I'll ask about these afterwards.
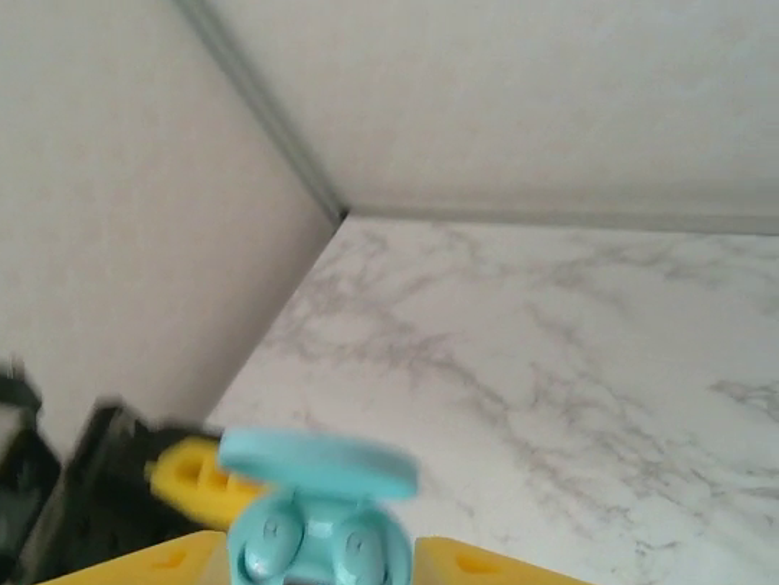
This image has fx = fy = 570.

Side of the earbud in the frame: left.
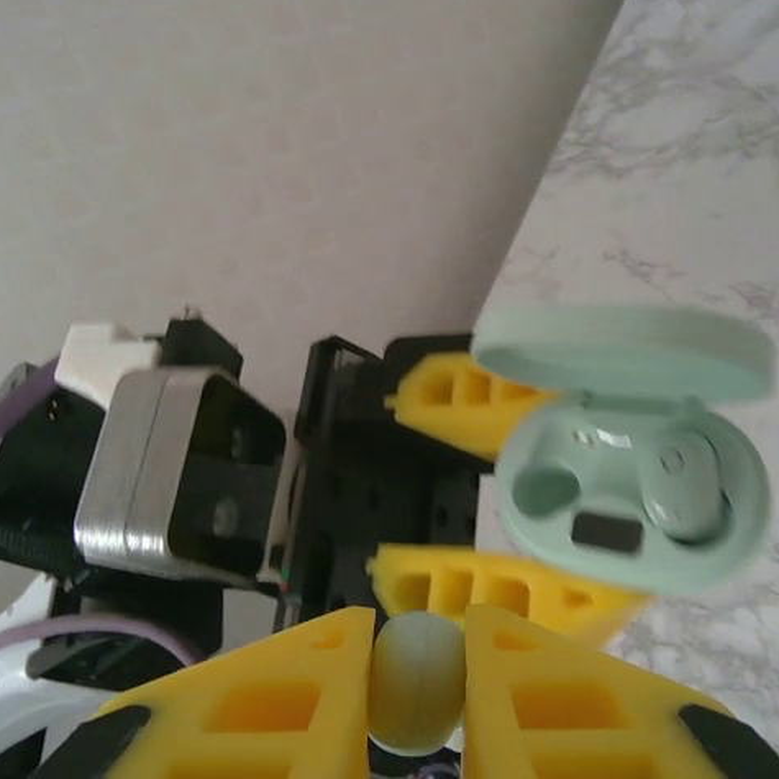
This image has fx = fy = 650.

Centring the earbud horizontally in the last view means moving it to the left.
